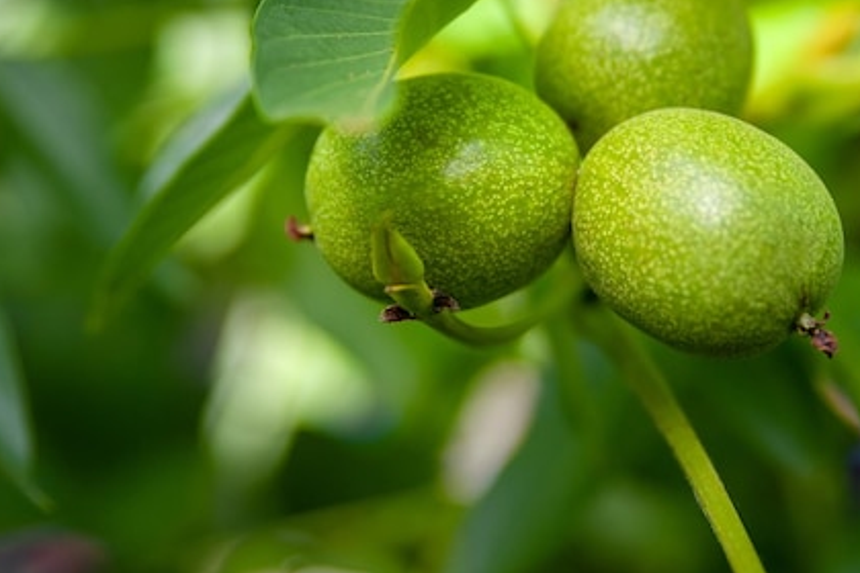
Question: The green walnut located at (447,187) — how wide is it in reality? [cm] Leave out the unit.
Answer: 3.7

